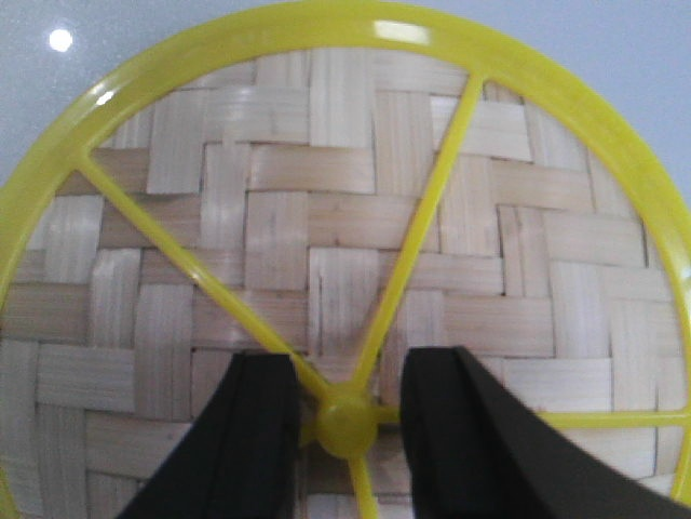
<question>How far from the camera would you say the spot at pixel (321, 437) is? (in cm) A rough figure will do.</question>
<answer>12</answer>
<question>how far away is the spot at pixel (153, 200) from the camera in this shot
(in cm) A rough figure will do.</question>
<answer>14</answer>
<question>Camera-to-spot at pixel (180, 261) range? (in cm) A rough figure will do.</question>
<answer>14</answer>
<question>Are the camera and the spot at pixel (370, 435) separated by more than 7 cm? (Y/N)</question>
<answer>Y</answer>
